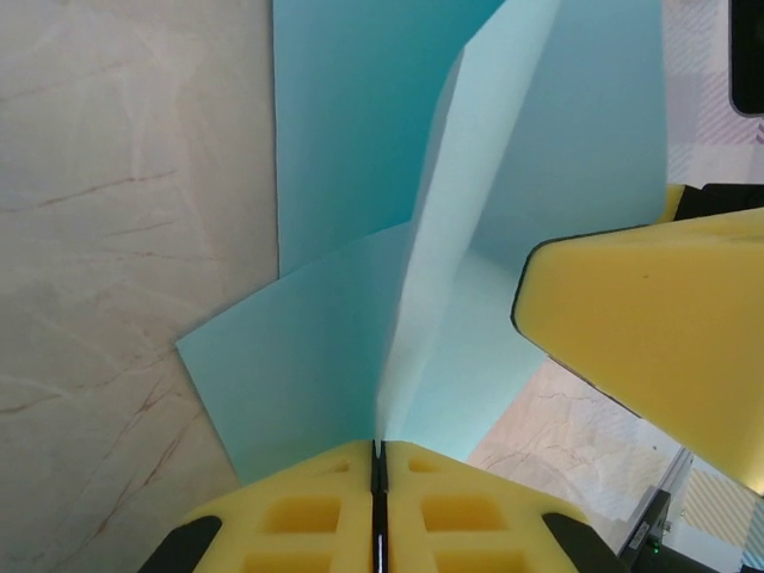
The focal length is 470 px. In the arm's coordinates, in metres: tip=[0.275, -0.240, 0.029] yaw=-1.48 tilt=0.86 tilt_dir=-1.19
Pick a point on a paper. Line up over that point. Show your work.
Paper: pixel (544, 148)
Spot straight below the gripper: (334, 442)
Error right in the image ~ 0.054 m
Error up in the image ~ 0.062 m
Image right, in the arm's axes = (cos(yaw), sin(yaw)) = (cos(-1.48), sin(-1.48)) = (0.091, -0.996)
Image up, in the arm's axes = (-sin(yaw), cos(yaw)) = (0.996, 0.091)
Move = error right * image right + error up * image up = 0.054 * (0.091, -0.996) + 0.062 * (0.996, 0.091) = (0.067, -0.048) m
Target = tip + move = (0.275, -0.240) + (0.067, -0.048) = (0.342, -0.288) m
Distance to move = sqrt(0.067**2 + (-0.048)**2) = 0.082 m
Lined up before moving (within 0.02 m)? 0.082 >= 0.02, so no
